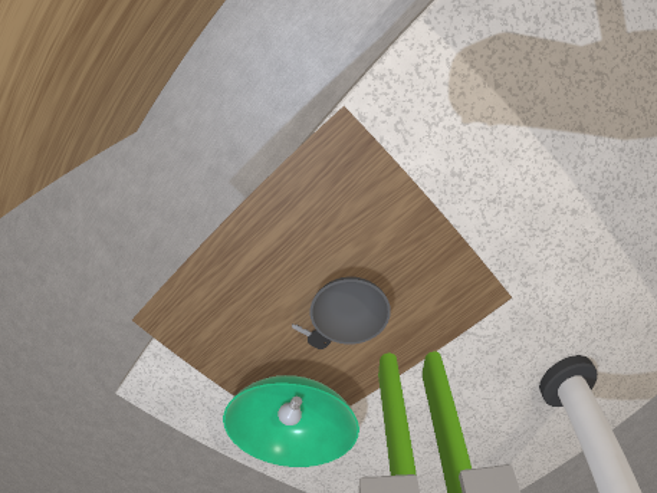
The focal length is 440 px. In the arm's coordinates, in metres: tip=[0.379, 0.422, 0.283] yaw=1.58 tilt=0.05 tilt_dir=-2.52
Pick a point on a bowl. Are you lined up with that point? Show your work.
Bowl: pixel (350, 311)
Where the gripper would land: (368, 158)
Error right in the picture: about -0.013 m
Error up in the picture: about -0.180 m
Picture right, in the arm's axes = (cos(yaw), sin(yaw)) = (cos(1.58), sin(1.58)) = (-0.009, 1.000)
Picture up, in the arm's axes = (-sin(yaw), cos(yaw)) = (-1.000, -0.009)
Move = error right * picture right + error up * picture up = -0.013 * (-0.009, 1.000) + (-0.180) * (-1.000, -0.009) = (0.180, -0.011) m
Target = tip + move = (0.379, 0.422) + (0.180, -0.011) = (0.559, 0.411) m
Length of the move = sqrt(0.180^2 + (-0.011)^2) = 0.180 m
Lined up (within 0.02 m)? 0.180 >= 0.02, so no
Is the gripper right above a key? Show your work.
Key: pixel (314, 338)
Where the gripper would land: (368, 158)
Error right in the picture: about -0.055 m
Error up in the picture: about -0.223 m
Picture right, in the arm's axes = (cos(yaw), sin(yaw)) = (cos(1.58), sin(1.58)) = (-0.009, 1.000)
Picture up, in the arm's axes = (-sin(yaw), cos(yaw)) = (-1.000, -0.009)
Move = error right * picture right + error up * picture up = -0.055 * (-0.009, 1.000) + (-0.223) * (-1.000, -0.009) = (0.223, -0.053) m
Target = tip + move = (0.379, 0.422) + (0.223, -0.053) = (0.602, 0.369) m
Length of the move = sqrt(0.223^2 + (-0.053)^2) = 0.229 m
Lined up (within 0.02 m)? 0.229 >= 0.02, so no
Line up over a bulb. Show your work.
Bulb: pixel (291, 411)
Where the gripper would land: (368, 158)
Error right in the picture: about -0.086 m
Error up in the picture: about -0.331 m
Picture right, in the arm's axes = (cos(yaw), sin(yaw)) = (cos(1.58), sin(1.58)) = (-0.009, 1.000)
Picture up, in the arm's axes = (-sin(yaw), cos(yaw)) = (-1.000, -0.009)
Move = error right * picture right + error up * picture up = -0.086 * (-0.009, 1.000) + (-0.331) * (-1.000, -0.009) = (0.332, -0.083) m
Target = tip + move = (0.379, 0.422) + (0.332, -0.083) = (0.711, 0.339) m
Length of the move = sqrt(0.332^2 + (-0.083)^2) = 0.342 m
Lined up before the move (within 0.02 m)? 0.342 >= 0.02, so no
